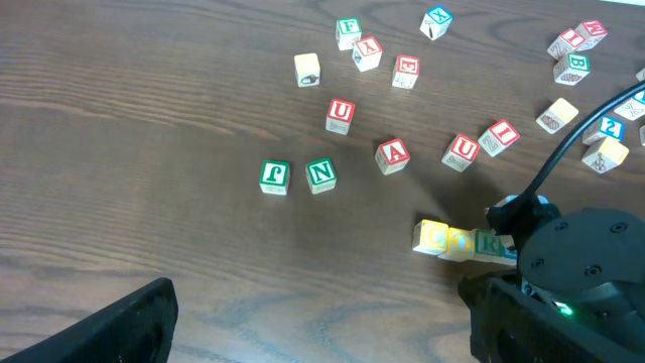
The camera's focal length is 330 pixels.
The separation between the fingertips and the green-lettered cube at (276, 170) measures 11.4 inches.
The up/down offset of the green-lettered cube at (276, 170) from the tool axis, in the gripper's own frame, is 3.2 inches down.
